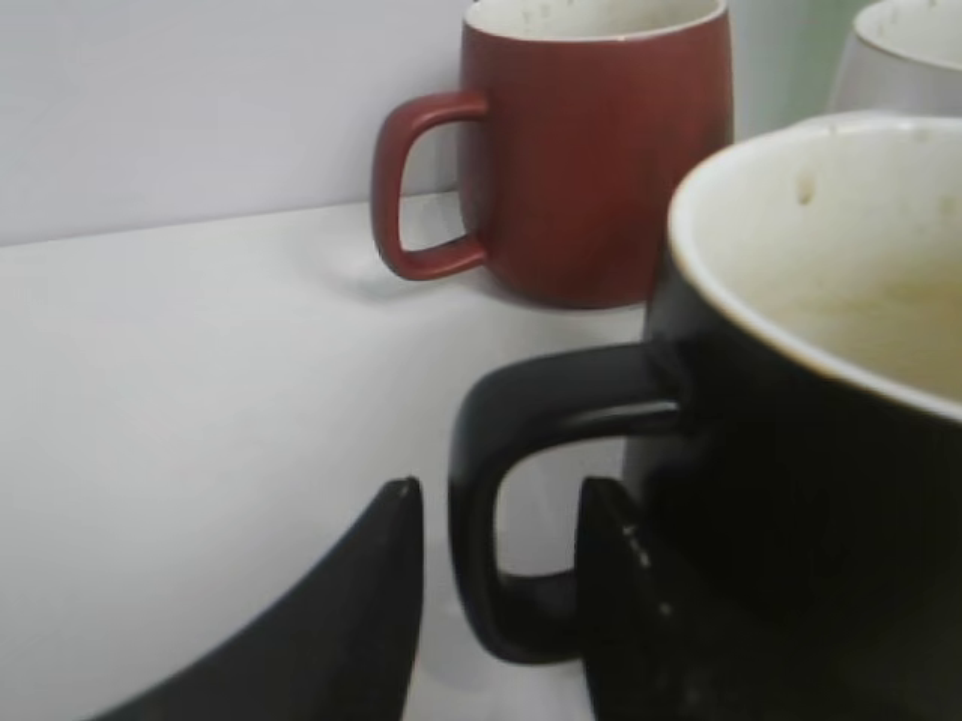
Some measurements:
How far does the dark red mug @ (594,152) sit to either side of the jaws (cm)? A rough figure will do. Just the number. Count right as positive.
3
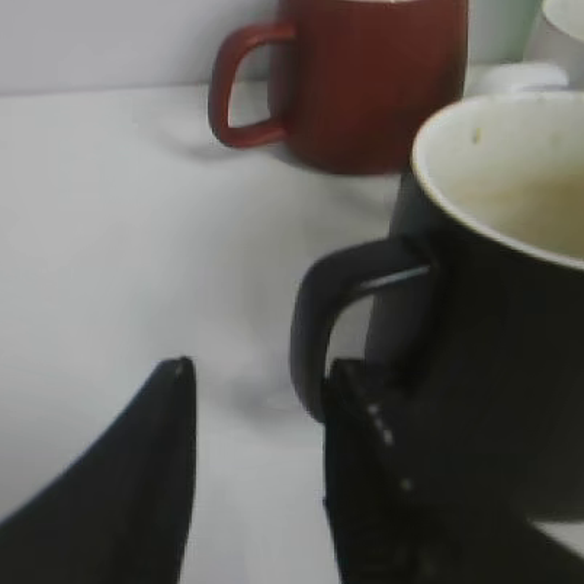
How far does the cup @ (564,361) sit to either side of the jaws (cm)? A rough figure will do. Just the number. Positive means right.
6
